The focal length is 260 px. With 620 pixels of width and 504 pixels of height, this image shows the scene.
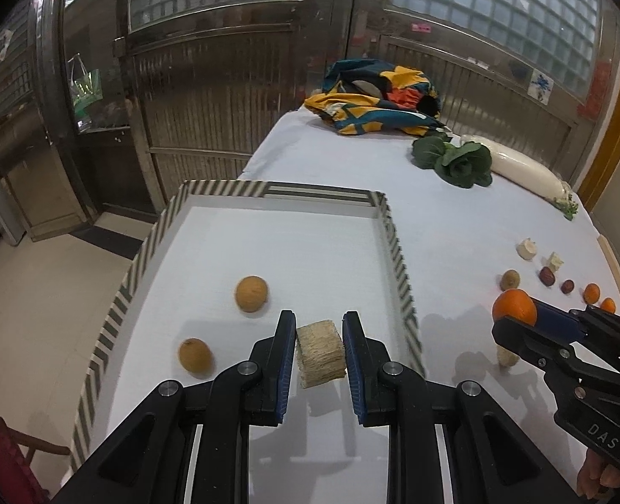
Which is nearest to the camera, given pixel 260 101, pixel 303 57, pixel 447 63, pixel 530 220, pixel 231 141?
pixel 530 220

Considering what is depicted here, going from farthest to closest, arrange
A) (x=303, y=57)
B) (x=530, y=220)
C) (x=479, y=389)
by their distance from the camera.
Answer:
(x=303, y=57) → (x=530, y=220) → (x=479, y=389)

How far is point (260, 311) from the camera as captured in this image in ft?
0.666

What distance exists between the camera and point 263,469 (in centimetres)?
12.2

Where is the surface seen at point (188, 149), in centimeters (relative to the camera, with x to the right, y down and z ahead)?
(-45.3, -38.3, 84.8)

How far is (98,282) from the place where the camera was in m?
1.081

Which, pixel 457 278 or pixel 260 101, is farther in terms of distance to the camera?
pixel 260 101

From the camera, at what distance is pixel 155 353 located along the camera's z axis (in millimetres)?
167

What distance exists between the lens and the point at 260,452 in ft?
0.428

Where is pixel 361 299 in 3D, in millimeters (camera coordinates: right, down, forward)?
(44, 40, 218)

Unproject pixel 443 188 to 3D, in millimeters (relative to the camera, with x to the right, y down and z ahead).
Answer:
(206, -99, 358)

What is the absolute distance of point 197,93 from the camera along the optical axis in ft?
2.211

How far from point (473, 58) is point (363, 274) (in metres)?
0.634

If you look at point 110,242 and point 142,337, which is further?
point 110,242

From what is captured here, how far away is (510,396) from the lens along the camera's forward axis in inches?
6.03

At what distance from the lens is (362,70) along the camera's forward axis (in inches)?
18.92

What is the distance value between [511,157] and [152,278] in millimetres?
628

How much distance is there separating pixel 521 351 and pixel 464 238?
0.215 m

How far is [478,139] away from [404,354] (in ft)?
1.555

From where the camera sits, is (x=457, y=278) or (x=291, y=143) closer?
(x=457, y=278)

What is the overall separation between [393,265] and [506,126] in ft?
2.171

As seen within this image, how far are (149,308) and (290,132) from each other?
0.394 m

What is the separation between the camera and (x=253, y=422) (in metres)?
0.066
